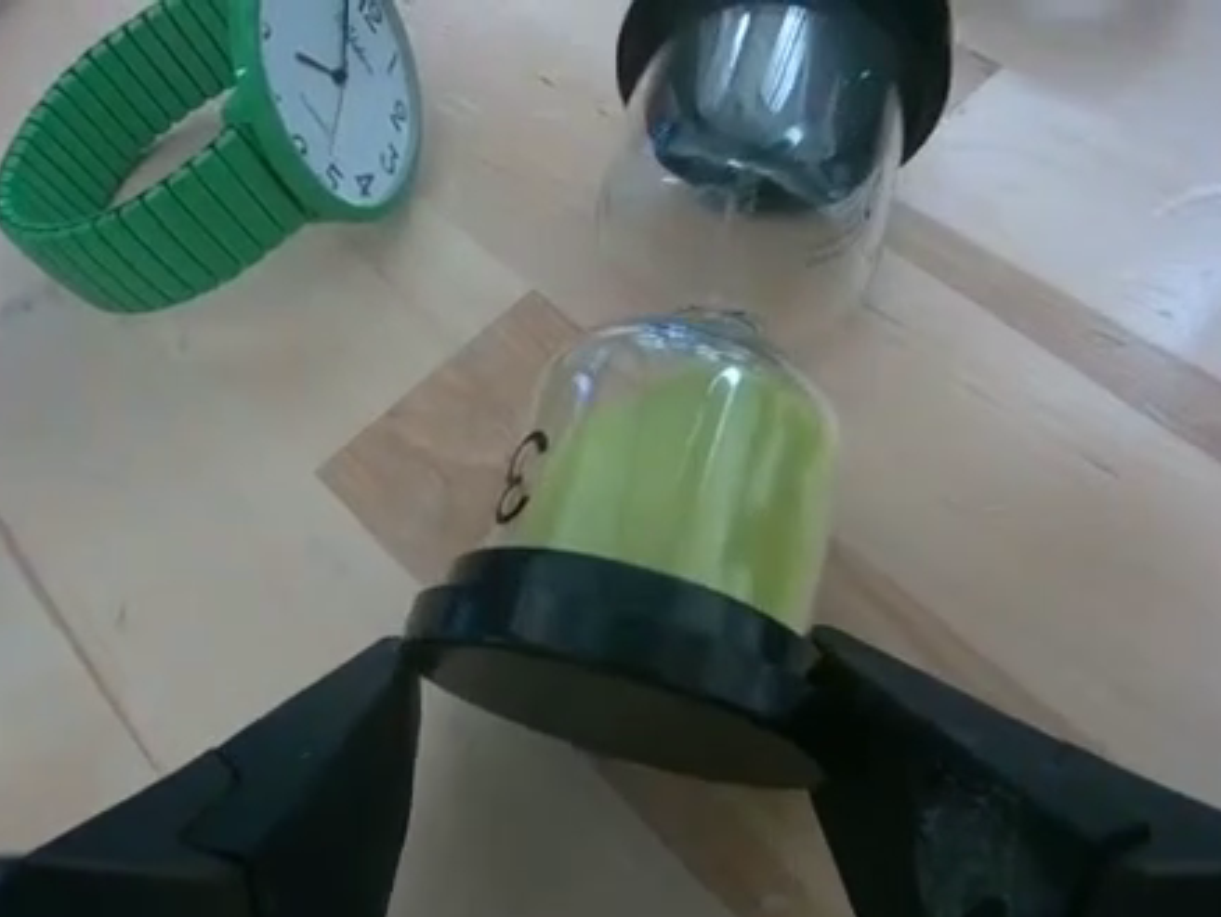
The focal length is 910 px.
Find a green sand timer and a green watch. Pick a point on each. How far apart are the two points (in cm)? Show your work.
Green sand timer: pixel (617, 622), depth ≈ 7.8 cm
Green watch: pixel (308, 163), depth ≈ 13.1 cm
Difference across the image ≈ 7.2 cm
Depth difference = 13.1 - 7.8 = 5.3 cm
Total distance = √(difference across the image² + depth difference²) = √(7.2² + 5.3²) = 8.9 cm
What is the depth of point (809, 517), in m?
0.092
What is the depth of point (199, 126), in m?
0.173
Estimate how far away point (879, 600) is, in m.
0.121
